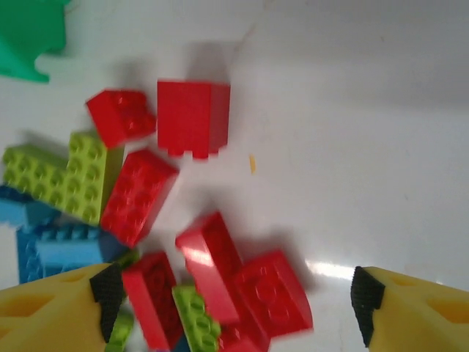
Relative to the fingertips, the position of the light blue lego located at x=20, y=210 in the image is higher.
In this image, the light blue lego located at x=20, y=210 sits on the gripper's left.
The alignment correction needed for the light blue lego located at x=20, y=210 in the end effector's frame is 16.7cm left and 5.0cm down.
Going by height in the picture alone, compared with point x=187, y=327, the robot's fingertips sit higher.
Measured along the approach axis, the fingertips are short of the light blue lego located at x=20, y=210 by 11.4cm.
